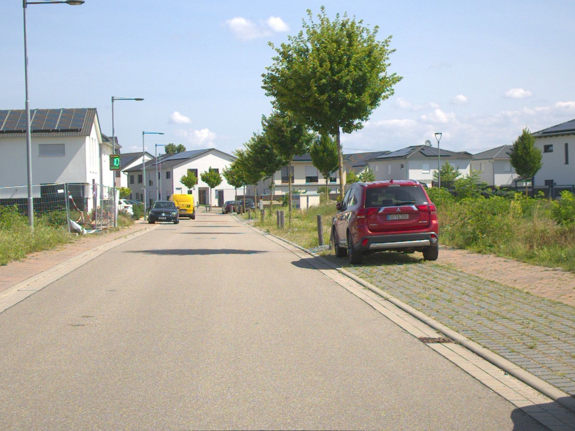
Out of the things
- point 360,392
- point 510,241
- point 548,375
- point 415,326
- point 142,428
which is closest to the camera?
point 142,428

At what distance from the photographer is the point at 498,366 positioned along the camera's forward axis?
1103 cm

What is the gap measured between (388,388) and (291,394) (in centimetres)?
89

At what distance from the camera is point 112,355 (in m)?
11.5

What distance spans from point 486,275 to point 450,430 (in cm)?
1286

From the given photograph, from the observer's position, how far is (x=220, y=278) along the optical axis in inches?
846

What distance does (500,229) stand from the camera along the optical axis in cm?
2880

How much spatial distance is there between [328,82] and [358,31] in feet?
4.86

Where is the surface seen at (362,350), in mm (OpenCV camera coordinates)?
(733, 1304, 12035)

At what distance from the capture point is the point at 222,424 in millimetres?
8188

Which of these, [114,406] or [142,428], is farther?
[114,406]

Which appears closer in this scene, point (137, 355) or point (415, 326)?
point (137, 355)

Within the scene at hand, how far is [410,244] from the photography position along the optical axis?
24242mm

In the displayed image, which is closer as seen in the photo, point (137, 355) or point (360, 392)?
point (360, 392)

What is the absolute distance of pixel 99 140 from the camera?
7802cm

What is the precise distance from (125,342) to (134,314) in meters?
2.79

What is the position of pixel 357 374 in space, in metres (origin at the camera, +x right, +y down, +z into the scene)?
(0.59, 1.34, 10.43)

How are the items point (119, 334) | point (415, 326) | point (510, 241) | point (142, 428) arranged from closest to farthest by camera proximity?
1. point (142, 428)
2. point (119, 334)
3. point (415, 326)
4. point (510, 241)

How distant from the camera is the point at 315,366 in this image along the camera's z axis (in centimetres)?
1093

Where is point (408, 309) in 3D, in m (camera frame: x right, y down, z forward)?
(1.58, 1.23, 16.16)

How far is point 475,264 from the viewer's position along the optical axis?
23.5m

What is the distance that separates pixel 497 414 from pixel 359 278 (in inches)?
524

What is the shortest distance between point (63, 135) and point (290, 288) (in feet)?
197
